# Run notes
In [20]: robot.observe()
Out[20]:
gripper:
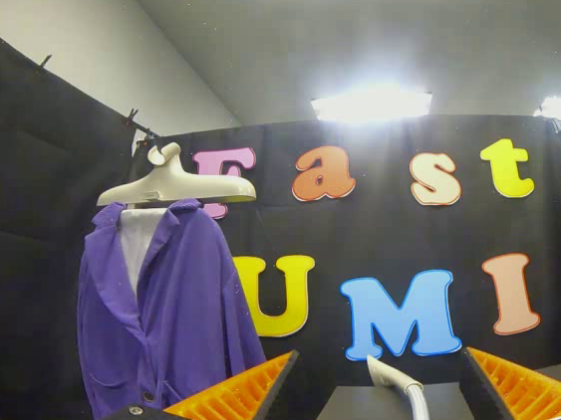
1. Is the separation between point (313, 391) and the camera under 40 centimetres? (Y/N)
N.
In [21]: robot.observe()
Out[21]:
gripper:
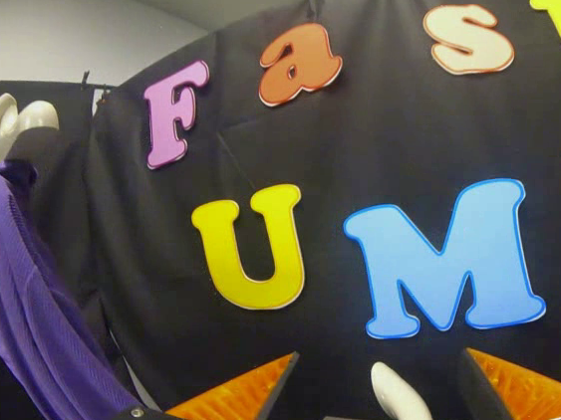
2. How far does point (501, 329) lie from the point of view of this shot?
~44.9 centimetres.
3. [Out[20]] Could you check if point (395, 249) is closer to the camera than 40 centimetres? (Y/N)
N.
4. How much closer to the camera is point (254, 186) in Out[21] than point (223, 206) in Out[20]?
45.5 centimetres.
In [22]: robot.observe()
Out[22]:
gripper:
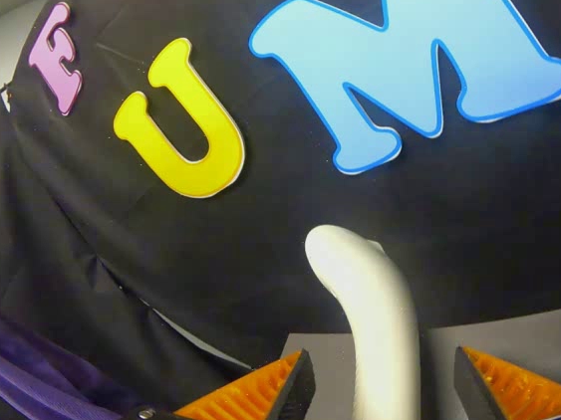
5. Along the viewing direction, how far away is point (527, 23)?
~22.5 centimetres.
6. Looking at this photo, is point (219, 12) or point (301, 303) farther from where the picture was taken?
Point (301, 303).
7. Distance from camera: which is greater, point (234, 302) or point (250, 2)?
Point (234, 302).
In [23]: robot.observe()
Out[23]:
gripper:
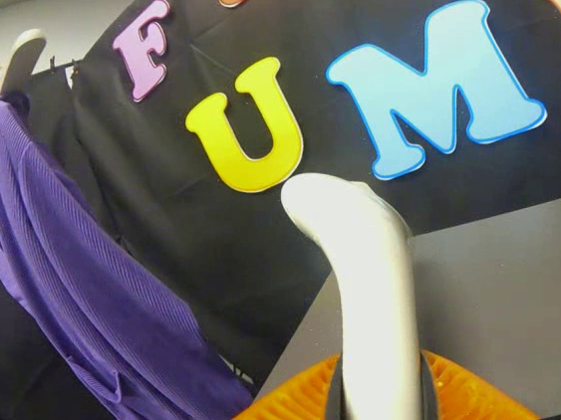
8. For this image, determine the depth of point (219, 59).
~72.2 centimetres.
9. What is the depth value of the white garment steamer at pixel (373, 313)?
~11.4 centimetres.
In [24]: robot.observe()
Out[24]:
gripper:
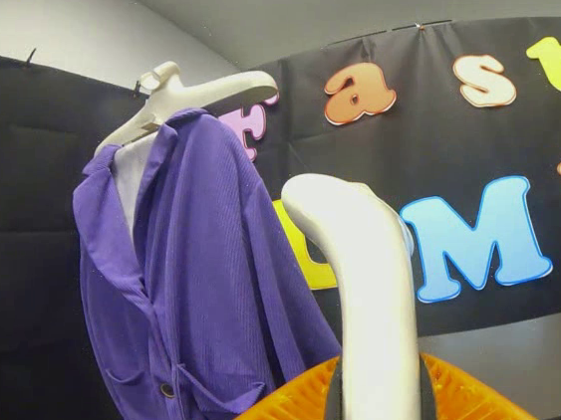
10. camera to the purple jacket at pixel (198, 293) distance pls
~34.1 centimetres.
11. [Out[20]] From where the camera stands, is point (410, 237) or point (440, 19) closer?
Point (410, 237).
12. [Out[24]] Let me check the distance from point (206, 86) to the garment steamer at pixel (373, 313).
~46.2 centimetres.
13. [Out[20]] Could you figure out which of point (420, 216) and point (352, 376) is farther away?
Point (420, 216).
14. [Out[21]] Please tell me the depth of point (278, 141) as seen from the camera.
~72.2 centimetres.
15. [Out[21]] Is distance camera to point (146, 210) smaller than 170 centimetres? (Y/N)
Y.
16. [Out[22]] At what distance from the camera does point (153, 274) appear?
~89.7 centimetres.
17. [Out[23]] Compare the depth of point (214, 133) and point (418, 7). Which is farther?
Point (214, 133).
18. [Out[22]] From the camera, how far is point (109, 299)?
~91.3 centimetres.
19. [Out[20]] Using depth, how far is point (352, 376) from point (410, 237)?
~53.2 centimetres.
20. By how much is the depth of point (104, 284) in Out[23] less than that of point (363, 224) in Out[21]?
34.7 centimetres.
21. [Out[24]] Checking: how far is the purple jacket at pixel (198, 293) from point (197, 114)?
~25.4 centimetres.
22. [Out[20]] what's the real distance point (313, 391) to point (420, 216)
~72.9 centimetres.
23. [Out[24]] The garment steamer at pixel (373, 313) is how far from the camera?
~11.4 centimetres.
